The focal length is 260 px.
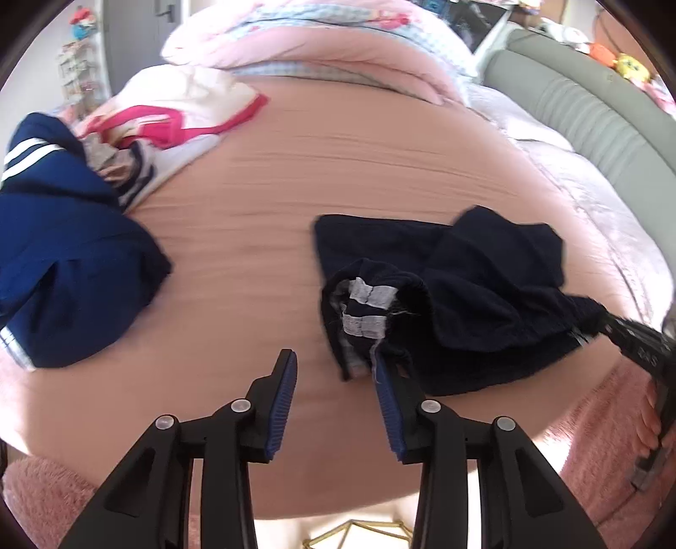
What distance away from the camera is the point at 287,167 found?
0.277m

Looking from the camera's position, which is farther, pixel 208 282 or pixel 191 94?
pixel 191 94

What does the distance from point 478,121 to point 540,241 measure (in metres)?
0.627

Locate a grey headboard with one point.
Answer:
[592,123]

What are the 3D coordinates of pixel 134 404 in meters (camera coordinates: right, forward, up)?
(-0.136, 0.123, -0.078)

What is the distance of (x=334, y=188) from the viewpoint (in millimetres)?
262

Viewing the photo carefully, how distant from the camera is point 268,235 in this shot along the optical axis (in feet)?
0.706

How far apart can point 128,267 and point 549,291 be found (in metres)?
0.335

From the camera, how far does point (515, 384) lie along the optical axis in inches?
6.44

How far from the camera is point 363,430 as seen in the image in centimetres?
14.0

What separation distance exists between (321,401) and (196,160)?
1.051 feet

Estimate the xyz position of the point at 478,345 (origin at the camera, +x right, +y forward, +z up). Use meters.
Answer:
(0.096, 0.153, -0.038)

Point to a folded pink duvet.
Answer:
[317, 51]

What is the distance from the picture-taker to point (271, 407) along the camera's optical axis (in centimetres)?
7.8

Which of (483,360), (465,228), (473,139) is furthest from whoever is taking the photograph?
(473,139)

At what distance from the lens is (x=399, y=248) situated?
0.207m

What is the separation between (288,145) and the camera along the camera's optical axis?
0.310 m

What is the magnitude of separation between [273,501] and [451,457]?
0.117 meters

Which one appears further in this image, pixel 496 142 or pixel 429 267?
pixel 496 142
